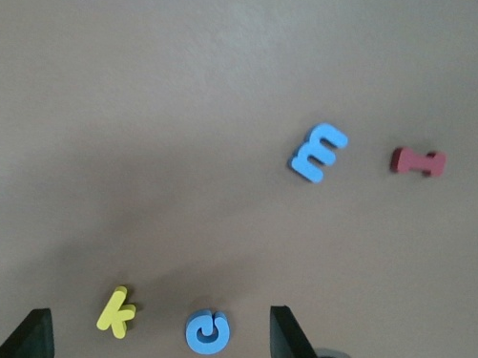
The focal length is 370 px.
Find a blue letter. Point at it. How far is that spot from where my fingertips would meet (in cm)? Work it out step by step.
Where the fingertips would meet: pixel (161, 312), depth ≈ 16.4 cm
Blue letter: pixel (312, 148), depth ≈ 24.1 cm
Ahead = object depth − fingertip depth = 24.1 − 16.4 = 7.7 cm
Right of the fingertips ≈ 9.3 cm
Down from the fingertips ≈ -7.9 cm
Total distance = √(ahead² + right² + down²) = √(7.7² + 9.3² + (-7.9)²) = 14.4 cm
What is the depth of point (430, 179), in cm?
25.5
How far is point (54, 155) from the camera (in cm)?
24.5
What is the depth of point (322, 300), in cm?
26.9
